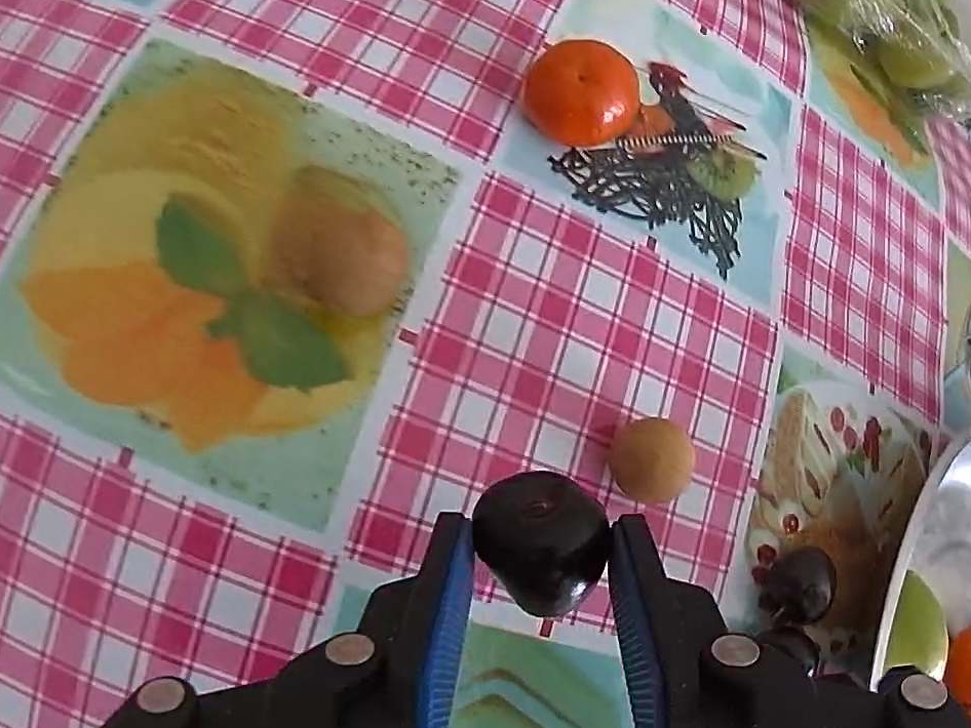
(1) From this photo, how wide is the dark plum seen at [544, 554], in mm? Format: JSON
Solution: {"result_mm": 29}
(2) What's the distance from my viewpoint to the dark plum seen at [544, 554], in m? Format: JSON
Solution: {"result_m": 0.117}
